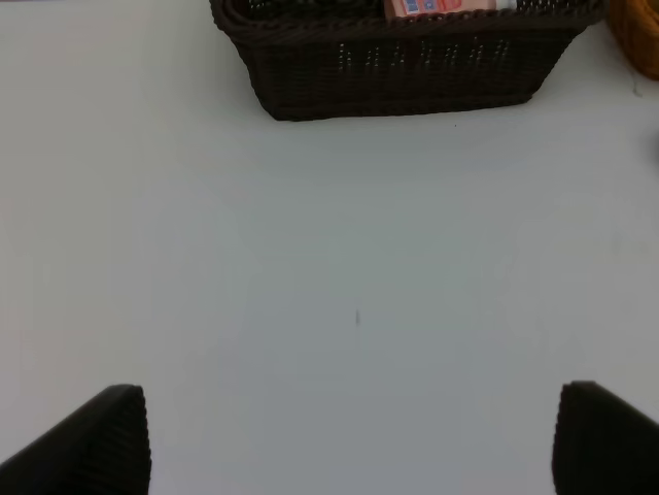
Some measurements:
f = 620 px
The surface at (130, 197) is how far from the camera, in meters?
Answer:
~0.479 m
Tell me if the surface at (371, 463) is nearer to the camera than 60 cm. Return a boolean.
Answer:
True
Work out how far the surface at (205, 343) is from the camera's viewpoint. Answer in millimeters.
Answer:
~405 mm
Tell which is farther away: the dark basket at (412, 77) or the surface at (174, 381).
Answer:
The dark basket at (412, 77)
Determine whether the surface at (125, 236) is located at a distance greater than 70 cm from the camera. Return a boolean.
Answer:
False
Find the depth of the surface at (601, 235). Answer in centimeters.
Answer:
~45.1 cm
